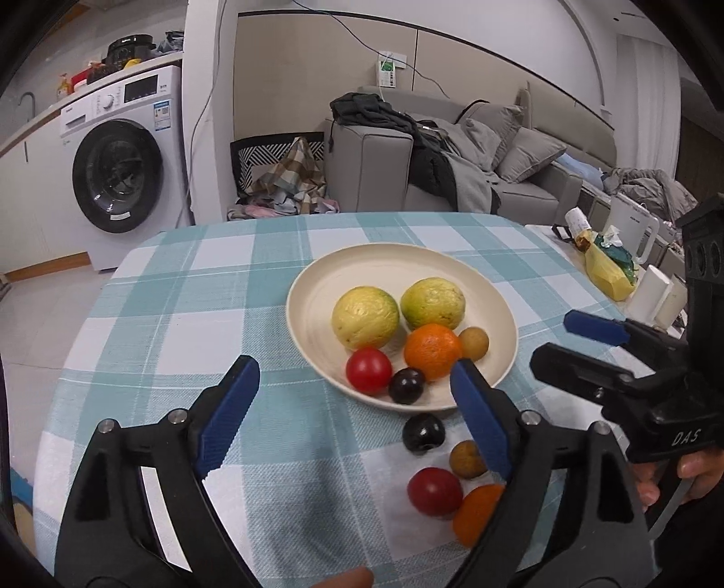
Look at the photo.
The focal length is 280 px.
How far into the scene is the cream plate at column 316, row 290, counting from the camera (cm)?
Approximately 25.7 centimeters.
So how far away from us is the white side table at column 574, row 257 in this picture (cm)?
It's roughly 59.5 centimeters from the lens.
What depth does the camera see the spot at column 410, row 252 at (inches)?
Maybe 11.8 inches.
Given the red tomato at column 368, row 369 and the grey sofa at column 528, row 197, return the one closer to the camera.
The red tomato, it seems.
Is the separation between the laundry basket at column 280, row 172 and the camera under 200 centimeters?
yes
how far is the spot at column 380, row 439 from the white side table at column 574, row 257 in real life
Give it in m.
0.762 meters
